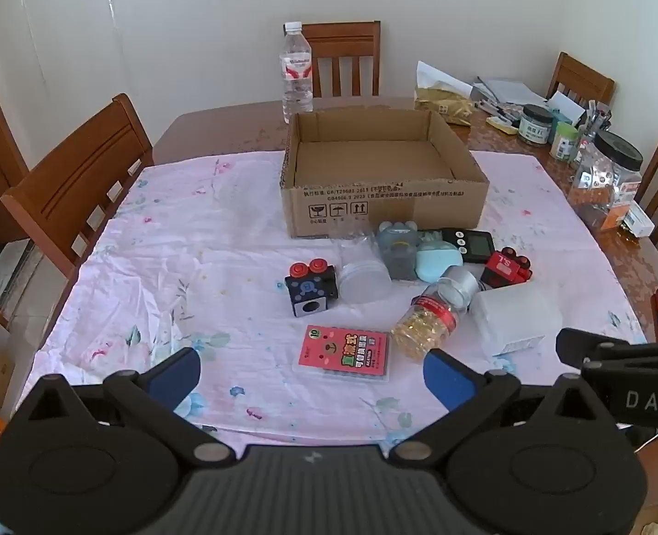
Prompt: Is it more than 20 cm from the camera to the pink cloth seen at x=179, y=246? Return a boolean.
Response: True

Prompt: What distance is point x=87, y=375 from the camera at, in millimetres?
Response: 287 mm

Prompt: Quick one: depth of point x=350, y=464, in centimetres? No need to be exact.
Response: 6 cm

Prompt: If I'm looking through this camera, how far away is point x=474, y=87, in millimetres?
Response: 1241 mm

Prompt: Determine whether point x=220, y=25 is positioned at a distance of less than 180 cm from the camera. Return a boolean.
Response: True

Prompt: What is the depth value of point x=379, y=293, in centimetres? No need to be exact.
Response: 35 cm

